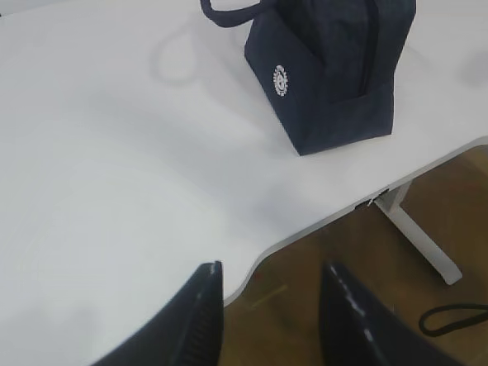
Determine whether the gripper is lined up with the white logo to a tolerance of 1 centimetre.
no
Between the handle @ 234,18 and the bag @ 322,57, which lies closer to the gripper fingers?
bag
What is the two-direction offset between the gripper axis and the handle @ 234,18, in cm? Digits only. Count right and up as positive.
-4.2, 8.3
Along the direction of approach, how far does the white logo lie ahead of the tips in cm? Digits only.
41.9
